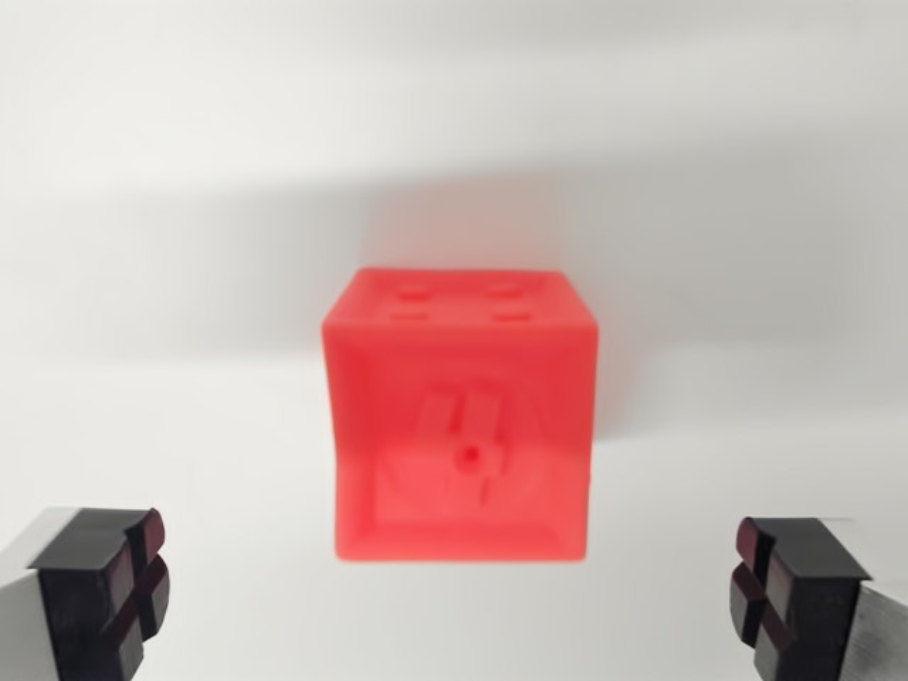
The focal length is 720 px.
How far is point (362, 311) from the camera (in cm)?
14.6
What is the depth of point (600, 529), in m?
0.21
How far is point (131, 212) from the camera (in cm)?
18.3
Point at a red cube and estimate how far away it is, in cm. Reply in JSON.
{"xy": [461, 372], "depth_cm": 14.0}
